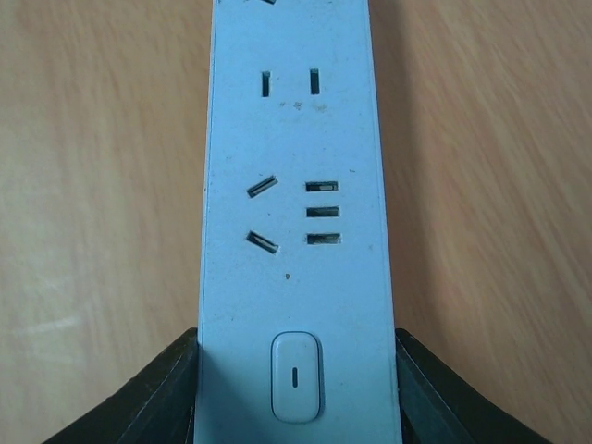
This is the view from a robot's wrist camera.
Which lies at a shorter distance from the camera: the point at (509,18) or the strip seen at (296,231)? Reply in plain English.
The strip seen at (296,231), I think.

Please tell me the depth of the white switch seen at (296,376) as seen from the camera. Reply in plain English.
Depth: 7.5 centimetres.

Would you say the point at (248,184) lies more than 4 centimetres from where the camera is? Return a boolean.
True

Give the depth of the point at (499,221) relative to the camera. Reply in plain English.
11.5 centimetres from the camera.

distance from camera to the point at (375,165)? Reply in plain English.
Depth: 8.9 centimetres.

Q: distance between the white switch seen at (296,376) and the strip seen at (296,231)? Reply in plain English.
~3.1 centimetres

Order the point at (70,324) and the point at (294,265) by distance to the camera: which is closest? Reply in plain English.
The point at (294,265) is closer.

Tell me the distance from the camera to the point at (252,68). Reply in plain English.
I'd estimate 9.6 centimetres.

